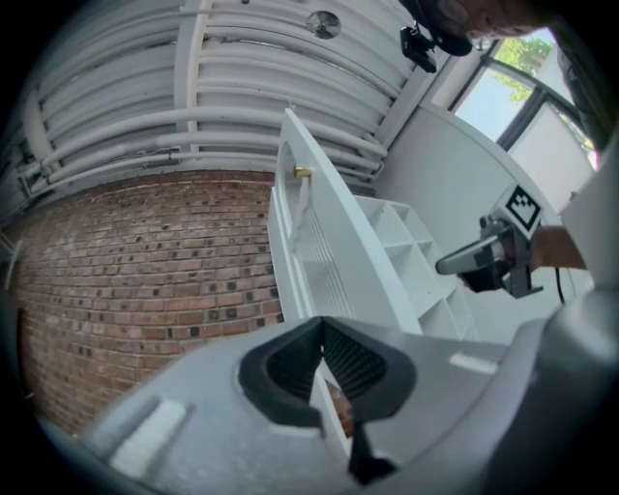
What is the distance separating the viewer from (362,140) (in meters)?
1.011

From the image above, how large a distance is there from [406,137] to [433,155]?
36.4 centimetres

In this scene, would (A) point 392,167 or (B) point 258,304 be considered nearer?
(B) point 258,304

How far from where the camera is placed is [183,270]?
1.715ft

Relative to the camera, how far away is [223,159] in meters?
0.884

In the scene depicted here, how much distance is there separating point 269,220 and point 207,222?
0.362 meters

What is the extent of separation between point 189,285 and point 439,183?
178.0cm

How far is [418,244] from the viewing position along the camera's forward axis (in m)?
0.725

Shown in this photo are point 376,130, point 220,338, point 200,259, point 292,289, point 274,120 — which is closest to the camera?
point 292,289

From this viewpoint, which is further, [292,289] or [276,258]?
[276,258]

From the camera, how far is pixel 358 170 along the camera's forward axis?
1314mm

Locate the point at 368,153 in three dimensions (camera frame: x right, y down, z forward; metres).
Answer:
(0.557, -0.965, 1.323)

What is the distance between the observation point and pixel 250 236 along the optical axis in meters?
0.735

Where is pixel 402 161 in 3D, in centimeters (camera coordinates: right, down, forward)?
(87.9, -83.6, 120.7)

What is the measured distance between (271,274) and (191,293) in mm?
365

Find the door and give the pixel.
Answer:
(319,241)

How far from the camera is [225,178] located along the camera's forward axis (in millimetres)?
894

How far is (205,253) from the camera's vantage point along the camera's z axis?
1.971 ft
